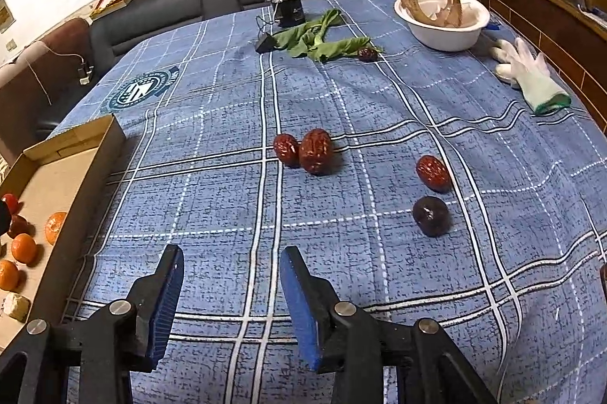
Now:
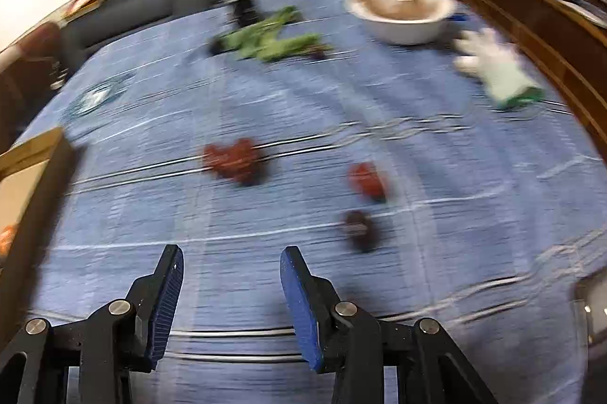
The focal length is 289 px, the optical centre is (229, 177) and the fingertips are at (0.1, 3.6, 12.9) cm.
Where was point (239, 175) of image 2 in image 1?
[310, 165]
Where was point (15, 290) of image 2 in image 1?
[65, 279]
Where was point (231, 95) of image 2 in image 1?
[290, 91]
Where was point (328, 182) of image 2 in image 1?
[397, 173]
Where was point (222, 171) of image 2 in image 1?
[291, 161]
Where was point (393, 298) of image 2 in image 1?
[461, 276]
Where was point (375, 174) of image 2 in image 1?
[438, 166]
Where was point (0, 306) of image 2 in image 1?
[46, 297]
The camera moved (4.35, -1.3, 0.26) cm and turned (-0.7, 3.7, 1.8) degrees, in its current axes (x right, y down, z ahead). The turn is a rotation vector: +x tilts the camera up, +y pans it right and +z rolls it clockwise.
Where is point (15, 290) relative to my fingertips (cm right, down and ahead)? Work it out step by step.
Match in image 1: (65, 279)
Lens distortion: too large to triangulate
Depth ≈ 19.8 cm
Right of the camera ≈ -19.8 cm
Down from the camera ≈ 10.4 cm
Offset = (right, down, depth) - fingertips = (-19.8, 10.4, 19.8) - (0.1, 3.6, 12.9) = (-19.9, 6.8, 6.9) cm
Between the fingers? no
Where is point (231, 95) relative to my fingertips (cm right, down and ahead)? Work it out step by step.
Match in image 1: (290, 91)
Lens distortion: too large to triangulate
Depth ≈ 31.6 cm
Right of the camera ≈ 0.2 cm
Down from the camera ≈ -9.2 cm
Offset = (right, down, depth) - fingertips = (0.2, -9.2, 31.6) - (0.1, 3.6, 12.9) = (0.1, -12.8, 18.7) cm
Between the fingers? no
